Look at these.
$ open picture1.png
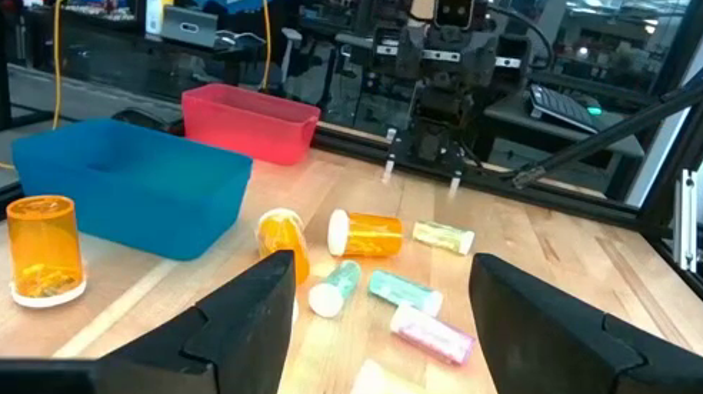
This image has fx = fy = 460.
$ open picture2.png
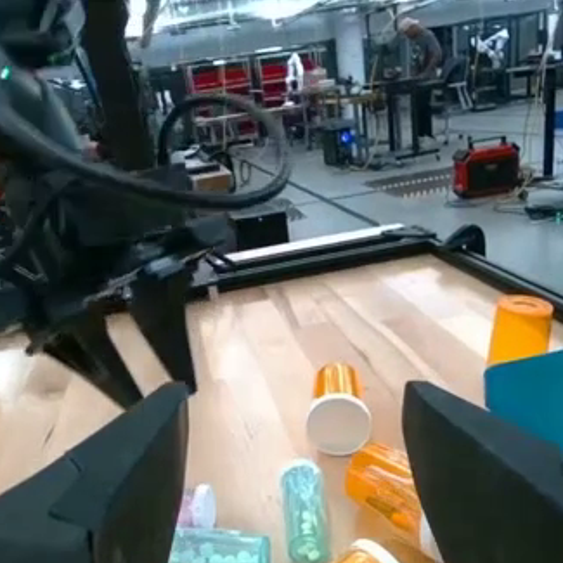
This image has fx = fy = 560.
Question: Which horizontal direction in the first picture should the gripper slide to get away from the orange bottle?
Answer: right

